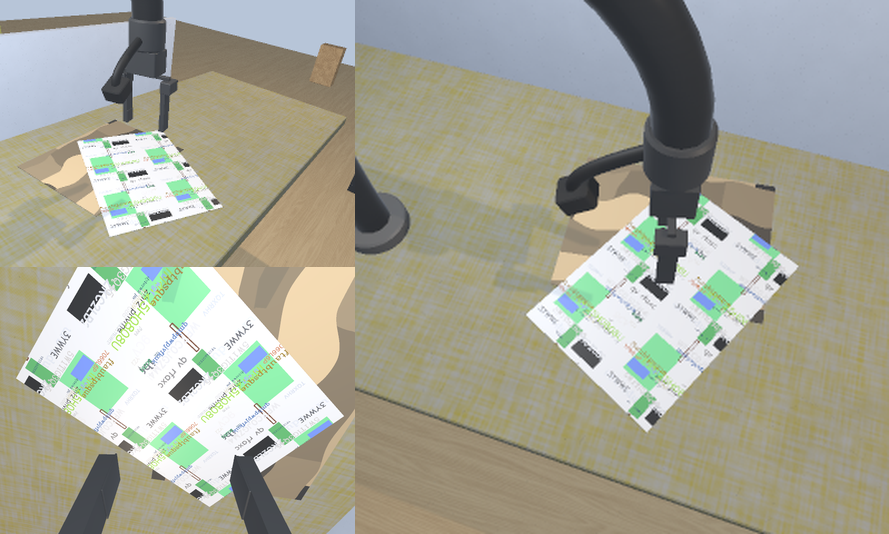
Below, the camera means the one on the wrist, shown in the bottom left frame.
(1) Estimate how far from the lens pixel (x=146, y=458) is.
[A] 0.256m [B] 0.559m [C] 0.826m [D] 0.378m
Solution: [A]
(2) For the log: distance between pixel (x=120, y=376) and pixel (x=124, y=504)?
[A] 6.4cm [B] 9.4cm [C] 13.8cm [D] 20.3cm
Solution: [D]
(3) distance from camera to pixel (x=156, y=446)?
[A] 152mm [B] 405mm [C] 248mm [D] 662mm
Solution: [C]
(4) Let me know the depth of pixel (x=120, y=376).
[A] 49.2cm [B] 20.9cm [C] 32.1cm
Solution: [B]
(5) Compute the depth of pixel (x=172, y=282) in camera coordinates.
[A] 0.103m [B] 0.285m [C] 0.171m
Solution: [C]
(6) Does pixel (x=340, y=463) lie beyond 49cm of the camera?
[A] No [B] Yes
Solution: [A]
